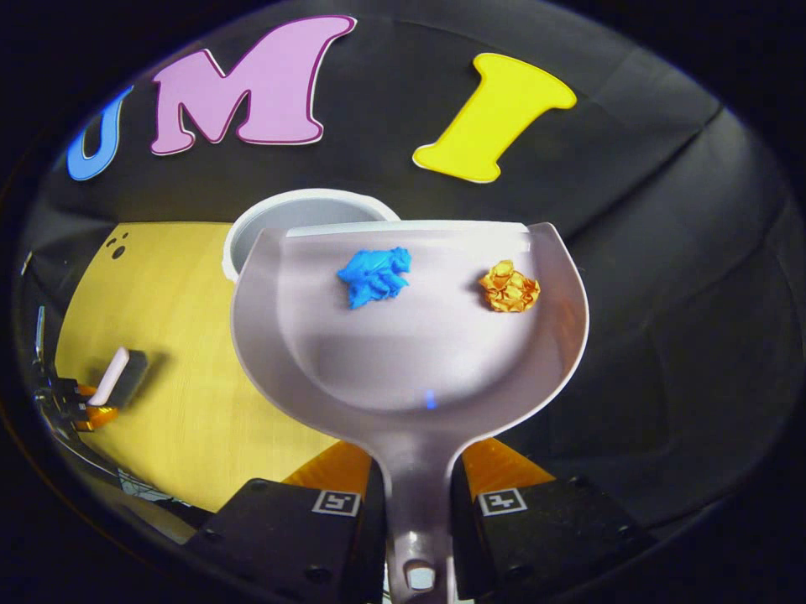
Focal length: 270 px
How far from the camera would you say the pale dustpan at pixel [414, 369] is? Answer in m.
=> 0.167 m
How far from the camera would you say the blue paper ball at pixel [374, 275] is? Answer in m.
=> 0.176 m
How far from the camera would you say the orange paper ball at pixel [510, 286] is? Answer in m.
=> 0.172 m
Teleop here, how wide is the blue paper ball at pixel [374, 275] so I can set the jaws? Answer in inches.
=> 1.9 in
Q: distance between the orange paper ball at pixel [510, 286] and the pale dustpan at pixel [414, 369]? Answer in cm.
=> 8.8 cm
